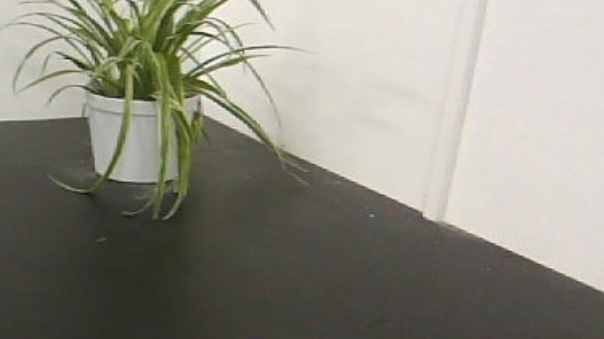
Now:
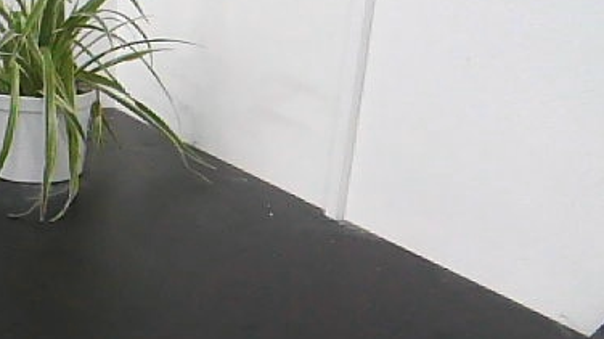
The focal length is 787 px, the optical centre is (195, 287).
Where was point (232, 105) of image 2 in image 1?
[325, 109]
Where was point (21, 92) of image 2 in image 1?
[134, 96]
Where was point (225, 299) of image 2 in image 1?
[345, 295]
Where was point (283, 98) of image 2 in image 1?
[381, 103]
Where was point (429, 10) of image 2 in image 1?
[543, 19]
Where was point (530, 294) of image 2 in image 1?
out of view
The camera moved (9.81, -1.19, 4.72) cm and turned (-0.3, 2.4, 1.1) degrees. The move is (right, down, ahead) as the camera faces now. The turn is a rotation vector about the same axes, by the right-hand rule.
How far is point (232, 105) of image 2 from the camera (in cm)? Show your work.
Same point in image 1: (325, 109)
Lens distortion: small
With the camera's turn undone = (325, 109) rotated by (0.3, -2.4, -1.1) degrees = (288, 104)
Disparity in x = 288 - 232 = 56 px
Pixels from centre = 288 - 195 = 93 px
Depth = (focal length * move right - pixels from centre * move ahead) / disparity = (787 * 9.81 - 93 * 4.72) / 56 = (7720.47 - 438.96) / 56 = 7281.51 / 56 = 130.0 cm
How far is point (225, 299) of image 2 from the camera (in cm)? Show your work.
Same point in image 1: (345, 295)
Lens distortion: small
With the camera's turn undone = (345, 295) rotated by (0.3, -2.4, -1.1) degrees = (311, 288)
Disparity in x = 311 - 225 = 86 px
Pixels from centre = 311 - 195 = 116 px
Depth = (focal length * move right - pixels from centre * move ahead) / disparity = (787 * 9.81 - 116 * 4.72) / 86 = (7720.47 - 547.52) / 86 = 7172.95 / 86 = 83.4 cm
